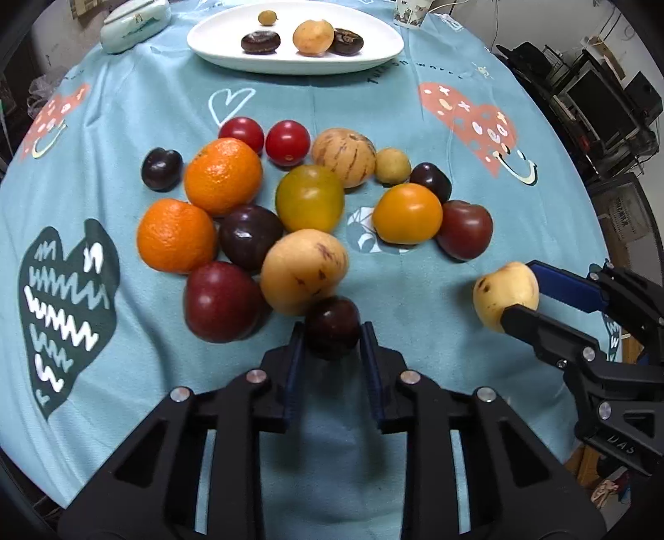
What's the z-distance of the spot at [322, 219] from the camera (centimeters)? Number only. 12.9
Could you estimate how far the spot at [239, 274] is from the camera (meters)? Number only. 0.108
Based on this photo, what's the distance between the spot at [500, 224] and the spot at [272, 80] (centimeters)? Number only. 23.9
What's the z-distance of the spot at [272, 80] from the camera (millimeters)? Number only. 184
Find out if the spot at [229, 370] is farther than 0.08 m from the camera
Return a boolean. true
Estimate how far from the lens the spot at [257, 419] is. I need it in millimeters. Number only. 64
